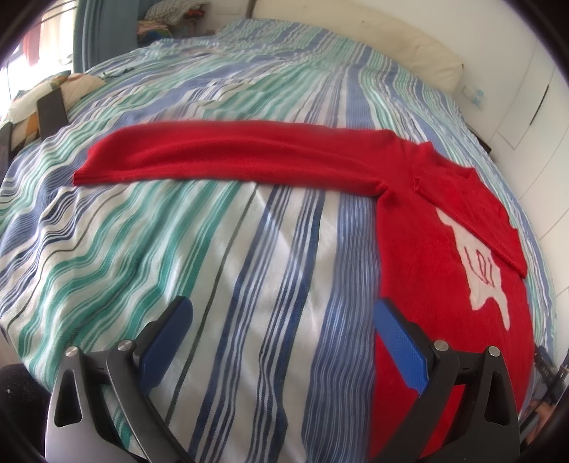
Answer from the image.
Estimate the distance between the camera and the spot at (177, 362). Use millimetres. No need to be exact.
91

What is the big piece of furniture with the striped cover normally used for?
It is normally used for sleeping or resting on.

What is the distance between the camera and the red sweater at (420, 228), in millimetres? No need to be exact.
191

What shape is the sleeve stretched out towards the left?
Long and gently curved

Need the farther of the spot at (262, 131) and the bed at (213, 249) from the camera.
spot at (262, 131)

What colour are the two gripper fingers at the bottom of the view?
Black

